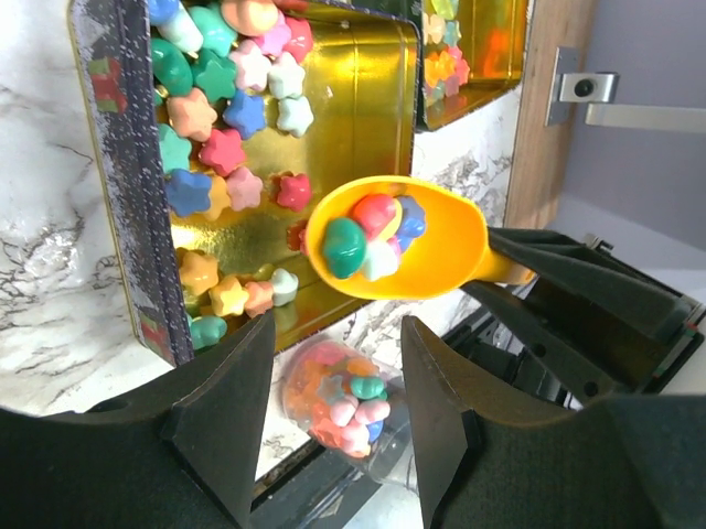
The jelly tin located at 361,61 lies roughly 0.20 meters from the fingertips.
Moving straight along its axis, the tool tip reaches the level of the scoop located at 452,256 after 0.08 meters.
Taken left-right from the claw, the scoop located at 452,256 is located 0.06 meters to the right.
